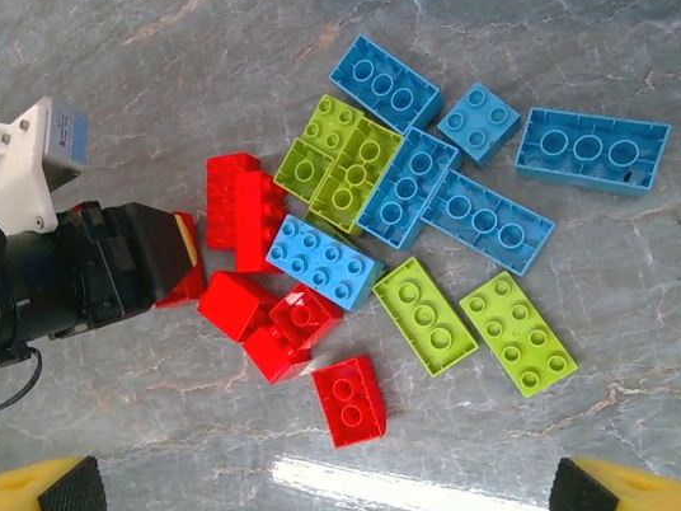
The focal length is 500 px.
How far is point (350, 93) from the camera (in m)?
0.30
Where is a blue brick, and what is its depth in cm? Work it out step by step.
Pixel: (596, 151)
Edge pixels: (587, 187), (597, 115)
Apparent size = √((597 - 587)² + (187 - 115)²) = 73 px
Real size ≈ 3.5 cm
Distance from the camera = focal length × real size / apparent size = 500 × 3.5 / 73 = 24.0 cm
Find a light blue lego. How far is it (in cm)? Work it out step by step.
Pixel: (339, 272)
Edge pixels: (275, 239), (370, 289)
Apparent size = √((370 - 275)² + (289 - 239)²) = 107 px
Real size ≈ 6.6 cm
Distance from the camera = focal length × real size / apparent size = 500 × 6.6 / 107 = 30.8 cm
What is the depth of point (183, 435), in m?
0.37
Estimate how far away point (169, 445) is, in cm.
37.4
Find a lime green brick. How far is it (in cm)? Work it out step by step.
Pixel: (503, 315)
Edge pixels: (484, 285), (552, 383)
Apparent size = √((552 - 484)² + (383 - 285)²) = 119 px
Real size ≈ 6.2 cm
Distance from the camera = focal length × real size / apparent size = 500 × 6.2 / 119 = 26.1 cm
